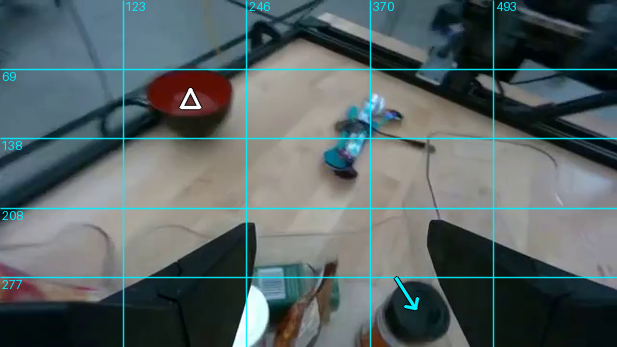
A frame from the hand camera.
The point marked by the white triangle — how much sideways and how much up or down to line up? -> 18.8 centimetres left / 0.7 centimetres up
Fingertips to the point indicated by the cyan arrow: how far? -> 15.9 centimetres
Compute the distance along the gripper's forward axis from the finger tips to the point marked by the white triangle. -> 36.9 centimetres
